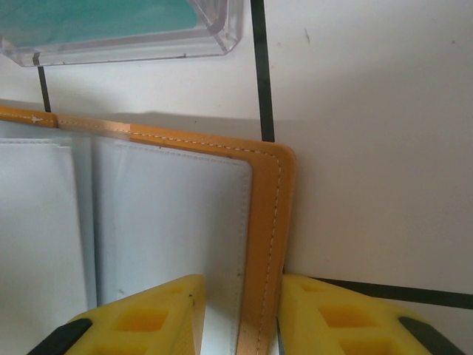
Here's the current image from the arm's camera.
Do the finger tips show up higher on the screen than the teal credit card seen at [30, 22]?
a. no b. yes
a.

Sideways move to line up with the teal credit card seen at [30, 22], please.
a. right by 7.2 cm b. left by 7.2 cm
b.

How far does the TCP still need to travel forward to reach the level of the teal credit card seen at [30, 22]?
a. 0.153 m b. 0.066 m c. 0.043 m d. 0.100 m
c.

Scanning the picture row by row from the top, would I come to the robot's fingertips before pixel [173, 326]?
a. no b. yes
b.

